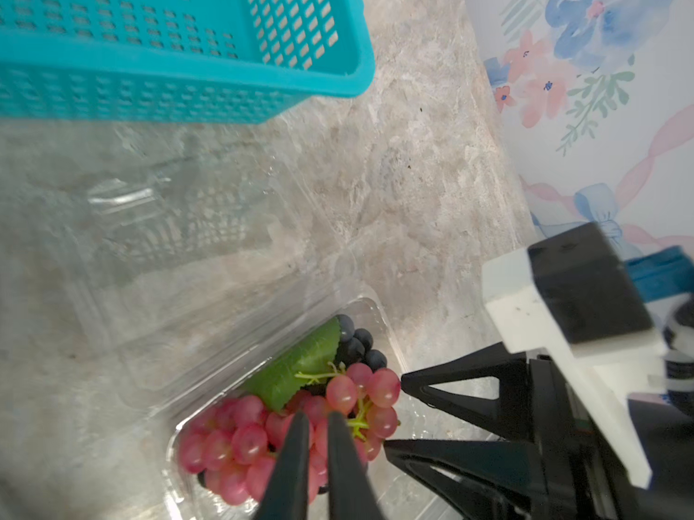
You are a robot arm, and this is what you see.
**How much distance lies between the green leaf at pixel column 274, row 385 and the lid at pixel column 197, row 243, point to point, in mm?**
roughly 113 mm

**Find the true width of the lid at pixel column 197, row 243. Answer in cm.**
roughly 18.3 cm

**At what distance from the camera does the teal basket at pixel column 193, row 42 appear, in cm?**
roughly 25.4 cm

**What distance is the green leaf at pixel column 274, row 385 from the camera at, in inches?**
roughly 7.1 in

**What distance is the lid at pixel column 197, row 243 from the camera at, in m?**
roughly 0.232 m

